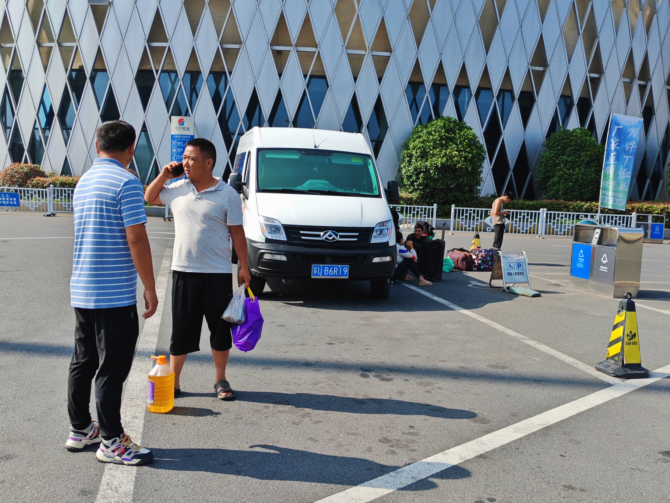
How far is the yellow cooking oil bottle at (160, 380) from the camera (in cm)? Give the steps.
Endpoints: (161, 355), (160, 413)
Physical size ≈ 39.7 cm
Size in the image = √((161 − 160)² + (413 − 355)²) = 58 px
Focal length ≈ 580 px
Depth = focal length × physical size / size in the image = 580 × 39.7 / 58 = 397.0 cm
